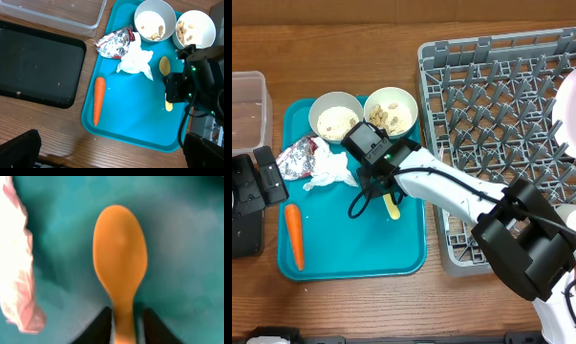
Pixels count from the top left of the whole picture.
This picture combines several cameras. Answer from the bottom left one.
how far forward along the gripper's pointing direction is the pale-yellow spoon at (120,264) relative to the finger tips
1.1 centimeters
